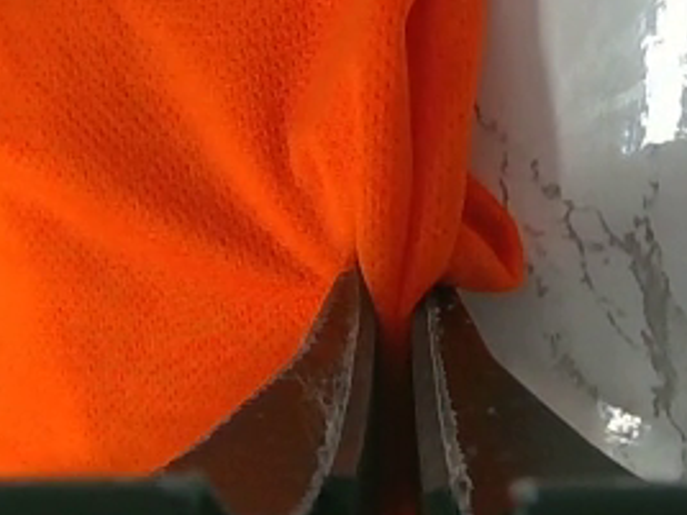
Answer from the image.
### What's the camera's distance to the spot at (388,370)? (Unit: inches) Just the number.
5.1

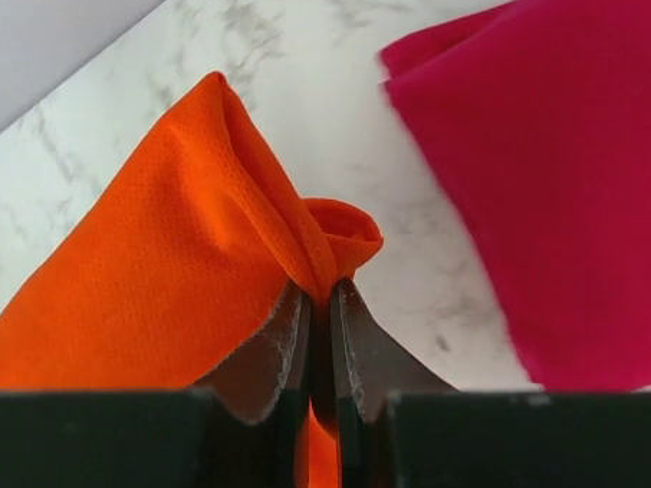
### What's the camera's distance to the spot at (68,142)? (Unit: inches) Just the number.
21.7

